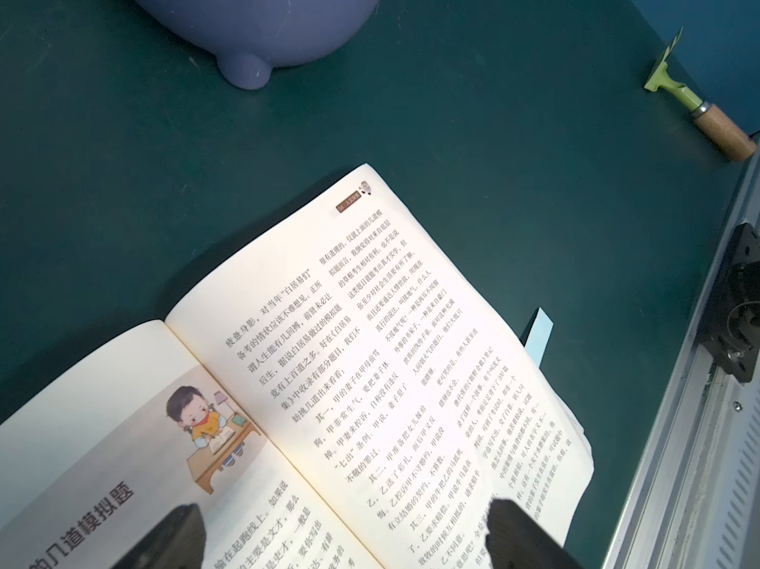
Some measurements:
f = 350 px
Relative to the hand, does the light blue sticky note fall on the left or right?
right
Relative to the hand, does the exposed inner page at column 391, row 385 fall on the left or right?
right
how far do the fingers have to go forward to get to the light blue sticky note
Roughly is fine.
approximately 0.17 m
Please tell me the depth of the exposed inner page at column 391, row 385 as seen from the camera. Roughly is fine.
approximately 0.20 m
How far away is the book from the hand's fingertips? Roughly is fine.
approximately 0.09 m
